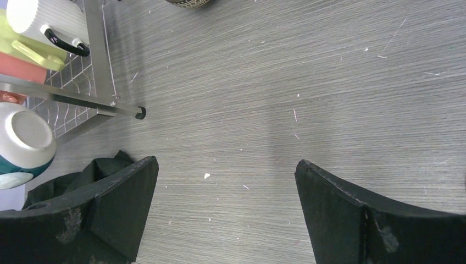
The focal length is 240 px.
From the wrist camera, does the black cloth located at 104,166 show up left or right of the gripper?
left
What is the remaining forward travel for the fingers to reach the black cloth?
13.3 cm
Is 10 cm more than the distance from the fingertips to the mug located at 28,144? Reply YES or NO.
NO
